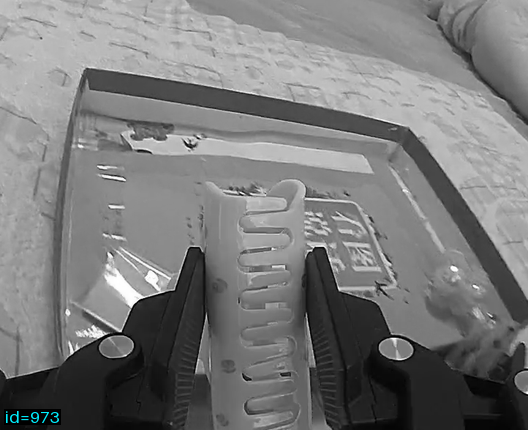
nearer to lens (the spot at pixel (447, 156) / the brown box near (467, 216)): brown box near (467, 216)
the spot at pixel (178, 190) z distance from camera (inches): 12
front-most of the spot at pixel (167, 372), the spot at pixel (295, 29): spot at pixel (167, 372)
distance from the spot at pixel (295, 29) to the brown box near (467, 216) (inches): 17
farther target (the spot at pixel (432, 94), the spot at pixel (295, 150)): spot at pixel (432, 94)
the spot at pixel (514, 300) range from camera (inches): 11
